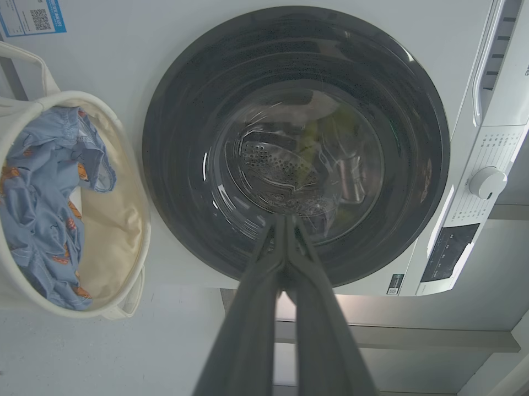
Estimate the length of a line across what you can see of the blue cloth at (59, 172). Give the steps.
Actual span ≈ 22.6 cm
Opposite edges: (36, 289), (72, 107)
Apparent span = √((72 - 36)² + (289 - 107)²) = 186 px
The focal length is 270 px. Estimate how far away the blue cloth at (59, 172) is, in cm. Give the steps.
Depth = focal length × actual span / apparent span = 270 × 22.6 / 186 = 32.8 cm
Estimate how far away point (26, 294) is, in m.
0.27
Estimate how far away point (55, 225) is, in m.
0.32
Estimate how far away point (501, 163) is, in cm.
42.7
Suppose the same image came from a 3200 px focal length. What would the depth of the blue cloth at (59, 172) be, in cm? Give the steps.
Depth = focal length × actual span / apparent span = 3200 × 22.6 / 186 = 388.8 cm
